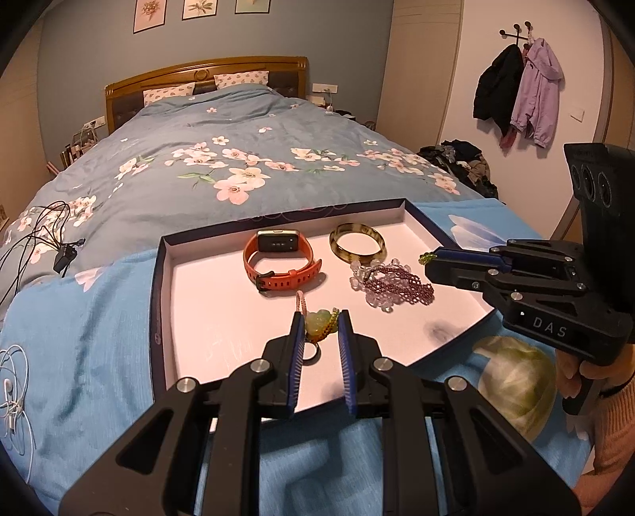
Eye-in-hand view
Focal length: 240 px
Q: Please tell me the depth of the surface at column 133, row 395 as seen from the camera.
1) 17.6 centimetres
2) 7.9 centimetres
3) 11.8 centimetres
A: 3
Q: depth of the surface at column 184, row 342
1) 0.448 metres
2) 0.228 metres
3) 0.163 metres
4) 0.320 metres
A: 3
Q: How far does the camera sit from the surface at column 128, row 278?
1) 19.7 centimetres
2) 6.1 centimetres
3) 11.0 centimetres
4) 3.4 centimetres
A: 1
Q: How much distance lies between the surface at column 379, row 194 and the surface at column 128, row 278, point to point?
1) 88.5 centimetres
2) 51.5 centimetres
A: 2
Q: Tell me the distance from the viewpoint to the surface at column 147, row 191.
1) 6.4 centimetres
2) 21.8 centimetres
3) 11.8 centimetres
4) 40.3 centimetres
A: 4
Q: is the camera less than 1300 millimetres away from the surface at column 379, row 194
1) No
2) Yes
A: 2
